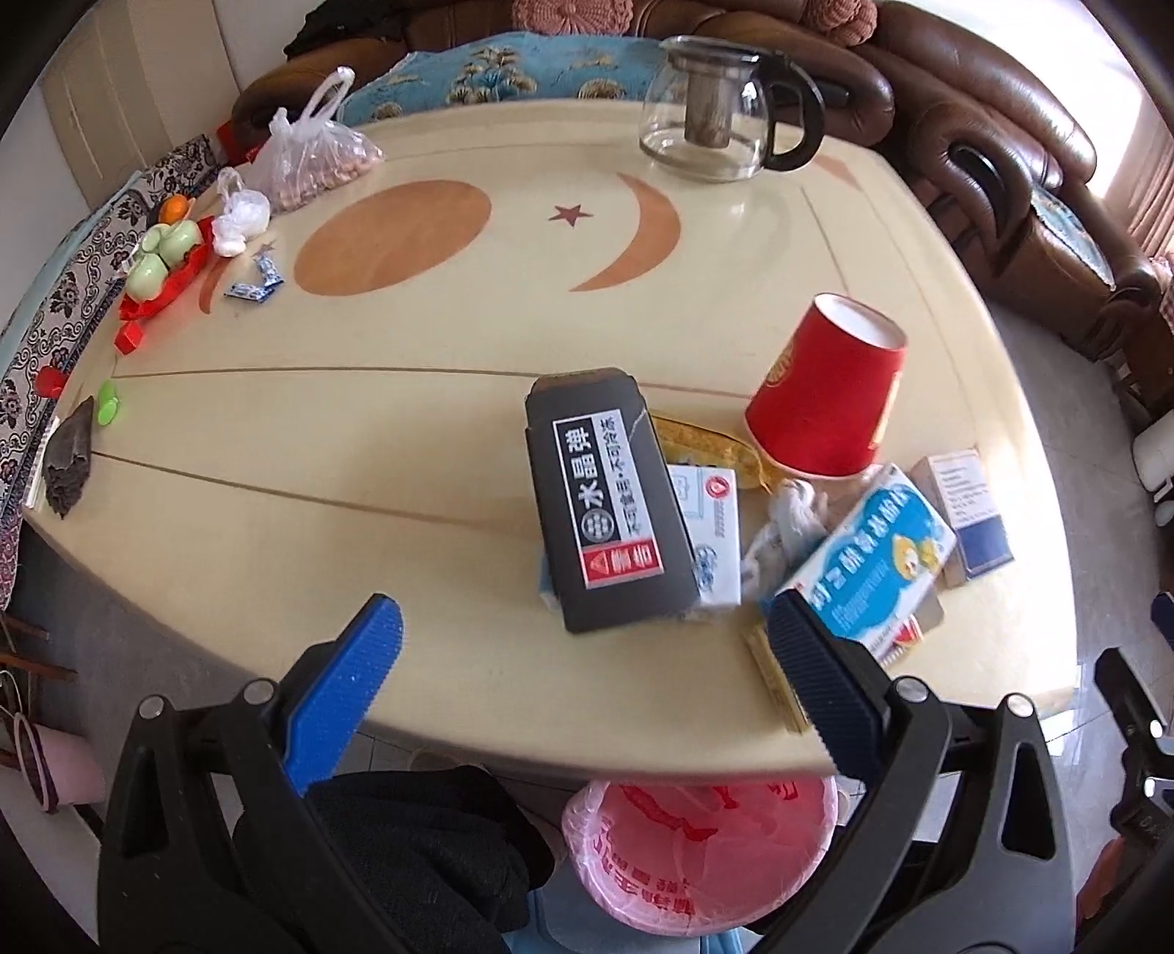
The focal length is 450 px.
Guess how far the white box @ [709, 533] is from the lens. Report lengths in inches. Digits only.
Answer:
7.3
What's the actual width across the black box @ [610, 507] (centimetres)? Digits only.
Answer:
5.1
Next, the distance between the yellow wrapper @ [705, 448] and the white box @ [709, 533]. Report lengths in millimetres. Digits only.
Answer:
54
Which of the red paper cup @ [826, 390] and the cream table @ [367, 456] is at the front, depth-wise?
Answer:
red paper cup
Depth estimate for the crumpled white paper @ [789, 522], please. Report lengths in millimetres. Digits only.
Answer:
202
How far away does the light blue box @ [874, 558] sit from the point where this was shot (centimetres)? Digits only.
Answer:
18.0
